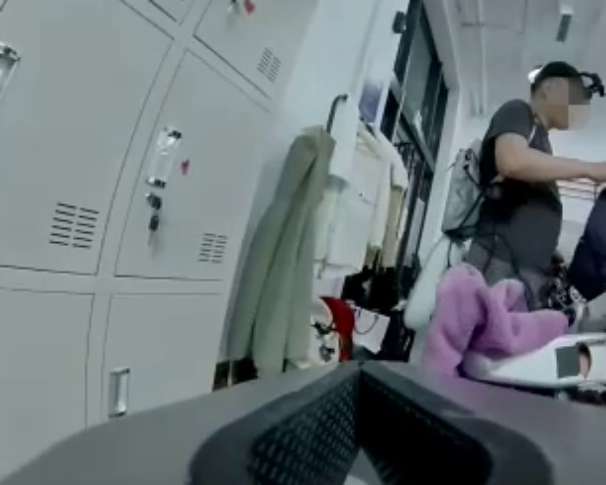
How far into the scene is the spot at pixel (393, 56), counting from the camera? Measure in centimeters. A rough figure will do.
220 centimeters
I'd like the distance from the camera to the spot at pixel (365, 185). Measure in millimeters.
1470 millimeters
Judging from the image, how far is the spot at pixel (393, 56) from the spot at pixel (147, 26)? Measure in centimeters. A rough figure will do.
240 centimeters
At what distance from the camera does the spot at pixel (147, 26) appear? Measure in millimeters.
414 millimeters
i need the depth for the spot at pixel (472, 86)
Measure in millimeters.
4872 millimeters
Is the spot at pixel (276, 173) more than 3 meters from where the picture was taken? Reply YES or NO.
NO
